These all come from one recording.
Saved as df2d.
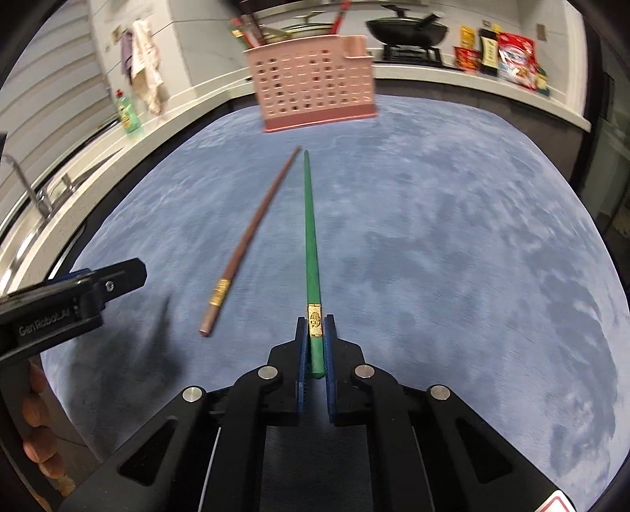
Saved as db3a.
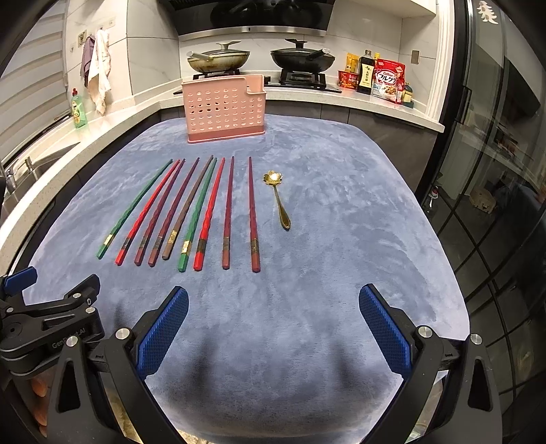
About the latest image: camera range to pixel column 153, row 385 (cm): 12
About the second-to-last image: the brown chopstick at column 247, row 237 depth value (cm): 18
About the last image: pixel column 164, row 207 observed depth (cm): 27
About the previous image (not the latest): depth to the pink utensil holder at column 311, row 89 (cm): 29
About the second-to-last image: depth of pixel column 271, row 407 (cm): 7
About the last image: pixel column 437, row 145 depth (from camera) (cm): 80
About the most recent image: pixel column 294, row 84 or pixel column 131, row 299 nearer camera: pixel column 131, row 299
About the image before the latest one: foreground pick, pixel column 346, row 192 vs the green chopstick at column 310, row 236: green chopstick at column 310, row 236
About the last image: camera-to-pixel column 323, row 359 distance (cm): 15
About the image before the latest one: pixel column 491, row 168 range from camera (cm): 21
